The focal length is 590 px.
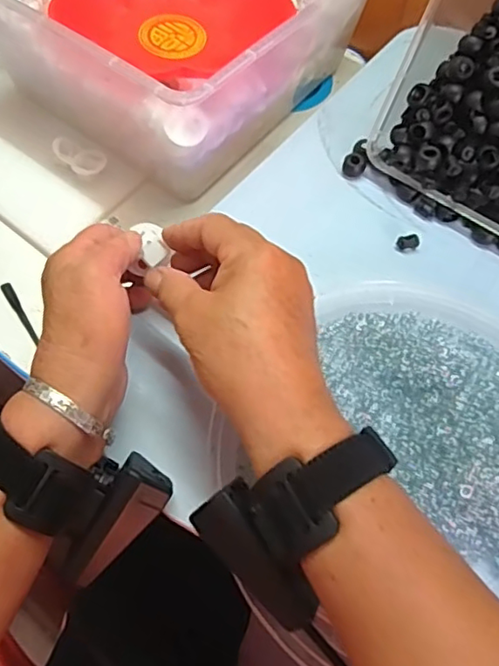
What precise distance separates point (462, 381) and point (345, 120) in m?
0.240

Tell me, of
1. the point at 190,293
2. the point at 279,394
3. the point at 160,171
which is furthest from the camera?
the point at 160,171

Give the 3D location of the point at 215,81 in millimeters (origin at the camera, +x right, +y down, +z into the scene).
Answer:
(-23, -172, 387)

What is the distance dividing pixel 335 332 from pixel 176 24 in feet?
1.087

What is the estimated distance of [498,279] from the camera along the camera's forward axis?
1.423ft

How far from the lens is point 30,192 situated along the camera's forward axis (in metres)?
0.495

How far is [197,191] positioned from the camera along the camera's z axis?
1.705 ft

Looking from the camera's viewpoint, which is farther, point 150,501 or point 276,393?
point 150,501

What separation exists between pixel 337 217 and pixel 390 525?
0.828 ft

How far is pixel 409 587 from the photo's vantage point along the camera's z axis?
0.240m

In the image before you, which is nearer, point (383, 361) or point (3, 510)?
point (3, 510)

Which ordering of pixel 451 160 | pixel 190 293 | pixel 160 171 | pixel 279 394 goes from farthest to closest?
pixel 160 171
pixel 451 160
pixel 190 293
pixel 279 394

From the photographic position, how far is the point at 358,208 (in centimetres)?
45.0

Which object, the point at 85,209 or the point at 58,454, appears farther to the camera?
the point at 85,209

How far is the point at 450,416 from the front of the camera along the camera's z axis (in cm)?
36.4

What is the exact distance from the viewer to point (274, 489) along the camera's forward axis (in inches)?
10.39

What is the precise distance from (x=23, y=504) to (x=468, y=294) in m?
0.315

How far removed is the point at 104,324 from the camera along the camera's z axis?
29.5 cm

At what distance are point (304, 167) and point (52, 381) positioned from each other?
0.898ft

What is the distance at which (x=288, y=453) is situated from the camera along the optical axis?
0.871 ft

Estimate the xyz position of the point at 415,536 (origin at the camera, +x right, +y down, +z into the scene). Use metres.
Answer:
(0.066, 0.081, 0.255)

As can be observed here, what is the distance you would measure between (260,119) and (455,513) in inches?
14.25

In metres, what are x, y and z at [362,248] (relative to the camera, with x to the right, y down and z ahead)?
(0.080, -0.063, 0.432)
